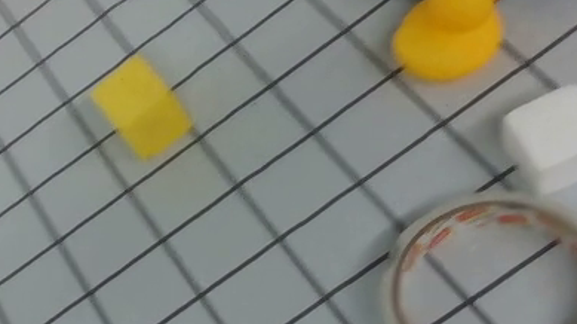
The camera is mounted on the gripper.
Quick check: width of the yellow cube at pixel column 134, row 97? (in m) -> About 0.049 m.
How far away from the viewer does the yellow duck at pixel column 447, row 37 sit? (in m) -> About 0.434 m.
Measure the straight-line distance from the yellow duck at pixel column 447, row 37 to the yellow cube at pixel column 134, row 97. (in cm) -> About 15.8 cm.
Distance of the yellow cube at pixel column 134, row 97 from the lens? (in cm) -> About 47.5 cm.
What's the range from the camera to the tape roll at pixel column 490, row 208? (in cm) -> About 39.9 cm.
